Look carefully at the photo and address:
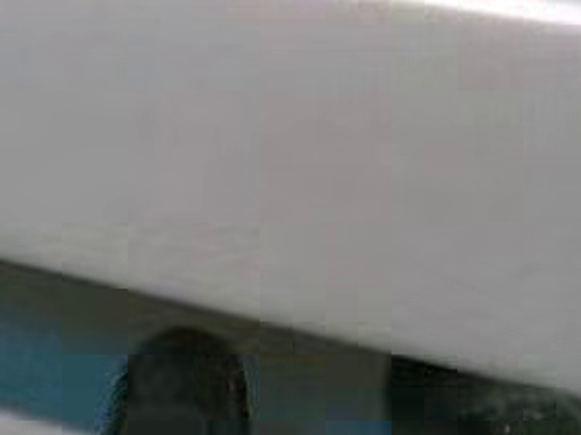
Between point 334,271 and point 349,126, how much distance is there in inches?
0.54

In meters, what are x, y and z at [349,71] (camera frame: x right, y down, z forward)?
(0.005, -0.012, 0.071)

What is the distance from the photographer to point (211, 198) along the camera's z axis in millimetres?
79

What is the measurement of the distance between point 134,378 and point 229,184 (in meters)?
0.02

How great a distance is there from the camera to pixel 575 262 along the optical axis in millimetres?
71

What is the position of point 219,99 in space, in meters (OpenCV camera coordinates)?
(-0.006, -0.010, 0.075)

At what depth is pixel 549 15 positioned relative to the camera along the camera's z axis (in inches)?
2.60

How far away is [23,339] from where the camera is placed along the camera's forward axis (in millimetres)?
114

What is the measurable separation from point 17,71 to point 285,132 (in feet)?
0.09

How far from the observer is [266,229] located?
3.08 inches

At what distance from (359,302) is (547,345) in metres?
0.02

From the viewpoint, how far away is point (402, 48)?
6.8 cm

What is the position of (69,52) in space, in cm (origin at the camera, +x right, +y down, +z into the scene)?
(-2.0, -1.5, 7.8)

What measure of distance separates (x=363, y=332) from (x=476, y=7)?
0.03 meters

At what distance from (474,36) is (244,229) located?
0.088 feet

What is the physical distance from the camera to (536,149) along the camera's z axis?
0.07 metres

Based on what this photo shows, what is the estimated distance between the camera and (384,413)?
102 millimetres

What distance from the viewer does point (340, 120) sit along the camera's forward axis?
7.3cm
